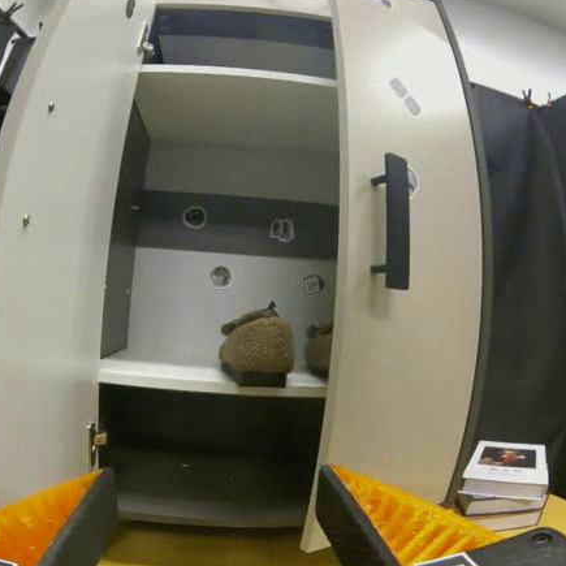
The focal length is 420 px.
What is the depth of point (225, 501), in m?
0.490
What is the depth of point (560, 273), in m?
1.025
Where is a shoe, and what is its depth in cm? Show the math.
Position in the image: (255, 353)
Endpoints: (223, 344), (293, 344)
Apparent span = 293 - 223 = 70 px
Actual span ~ 7.7 cm
Distance = focal length * actual span / apparent span = 420 * 7.7 / 70 = 46.2 cm
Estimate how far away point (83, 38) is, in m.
0.267
